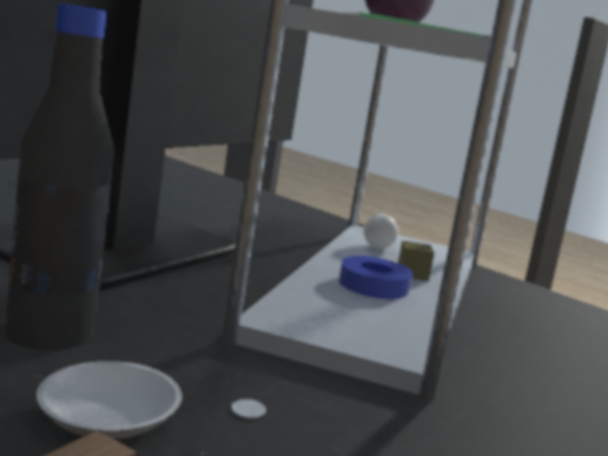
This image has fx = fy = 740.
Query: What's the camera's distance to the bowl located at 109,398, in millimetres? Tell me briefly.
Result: It's 464 millimetres away.
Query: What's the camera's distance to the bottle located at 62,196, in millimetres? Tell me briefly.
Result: It's 494 millimetres away.
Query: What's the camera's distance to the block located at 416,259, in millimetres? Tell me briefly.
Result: It's 746 millimetres away.
